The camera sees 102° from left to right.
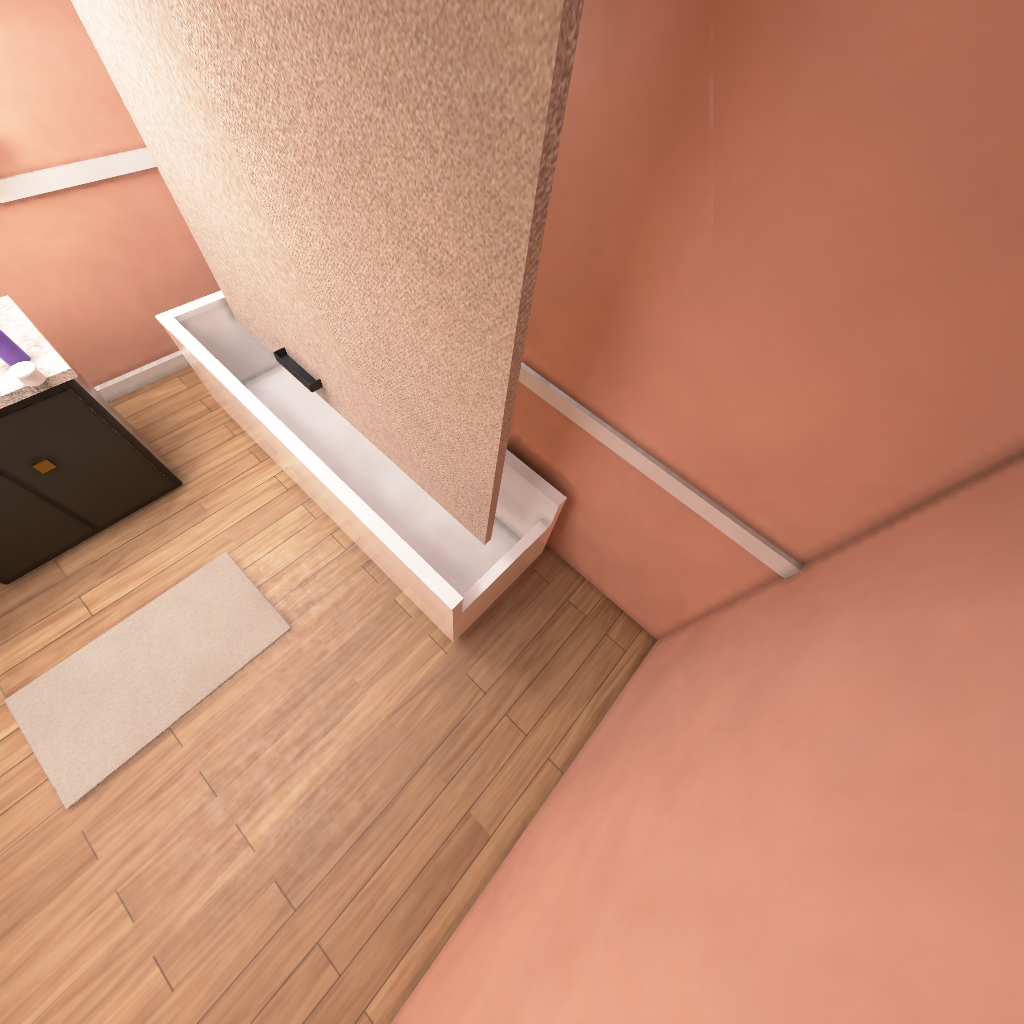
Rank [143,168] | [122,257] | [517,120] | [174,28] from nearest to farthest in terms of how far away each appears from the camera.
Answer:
1. [517,120]
2. [174,28]
3. [143,168]
4. [122,257]

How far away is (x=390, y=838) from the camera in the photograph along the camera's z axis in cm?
163.8

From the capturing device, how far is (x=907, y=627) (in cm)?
69.6

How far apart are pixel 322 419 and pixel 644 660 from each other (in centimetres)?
224.9

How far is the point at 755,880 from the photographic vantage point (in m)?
0.588

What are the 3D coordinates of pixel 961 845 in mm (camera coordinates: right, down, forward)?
(452, 335, 414)

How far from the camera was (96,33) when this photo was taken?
1.287m

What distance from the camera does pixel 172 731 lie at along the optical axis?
1723mm

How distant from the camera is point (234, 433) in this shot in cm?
247.0

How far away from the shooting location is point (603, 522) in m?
1.833

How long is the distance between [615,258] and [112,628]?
8.302ft

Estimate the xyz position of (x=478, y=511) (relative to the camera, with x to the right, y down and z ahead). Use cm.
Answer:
(-12.8, -0.2, 157.4)

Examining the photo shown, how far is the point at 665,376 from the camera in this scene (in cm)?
117.5

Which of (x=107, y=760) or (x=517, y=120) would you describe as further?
(x=107, y=760)

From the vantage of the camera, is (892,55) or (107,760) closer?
(892,55)

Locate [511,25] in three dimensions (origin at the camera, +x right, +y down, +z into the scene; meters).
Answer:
(-0.001, -0.613, 0.518)

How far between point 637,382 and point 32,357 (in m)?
2.239

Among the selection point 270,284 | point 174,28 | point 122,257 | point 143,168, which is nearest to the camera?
point 174,28

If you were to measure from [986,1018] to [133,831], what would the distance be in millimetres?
2334

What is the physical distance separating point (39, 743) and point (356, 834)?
1317mm

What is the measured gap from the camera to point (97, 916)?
4.725 feet

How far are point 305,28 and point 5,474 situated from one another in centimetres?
201.2

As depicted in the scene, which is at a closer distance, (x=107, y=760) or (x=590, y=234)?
(x=590, y=234)
